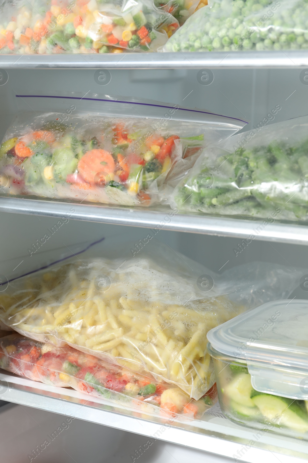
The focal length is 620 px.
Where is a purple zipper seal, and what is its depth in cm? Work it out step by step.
Location: (124, 102)
Edge pixels: (15, 95), (246, 121)
Span in pixels = √((246 - 15)² + (121 - 95)²) = 232 px
True span ≈ 25.5 cm
Depth = focal length × true span / span in pixels = 620 × 25.5 / 232 = 68.1 cm
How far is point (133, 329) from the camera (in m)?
0.66
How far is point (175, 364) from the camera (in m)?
0.62
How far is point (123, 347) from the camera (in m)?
0.66
